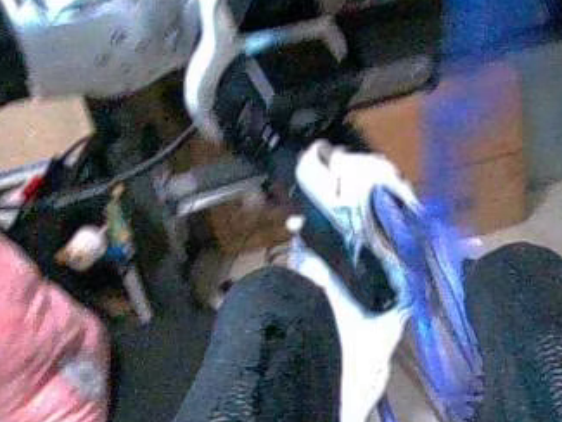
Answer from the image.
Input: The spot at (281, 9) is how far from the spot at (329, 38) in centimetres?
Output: 2.4 cm
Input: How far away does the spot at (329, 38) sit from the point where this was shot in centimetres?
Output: 25.9 cm
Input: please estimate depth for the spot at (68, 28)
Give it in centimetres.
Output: 27.5 cm
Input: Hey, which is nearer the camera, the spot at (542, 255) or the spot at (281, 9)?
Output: The spot at (542, 255)
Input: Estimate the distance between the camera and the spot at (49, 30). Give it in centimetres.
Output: 27.5 cm
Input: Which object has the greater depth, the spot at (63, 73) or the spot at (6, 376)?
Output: The spot at (6, 376)
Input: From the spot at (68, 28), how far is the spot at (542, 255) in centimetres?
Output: 22.7 cm
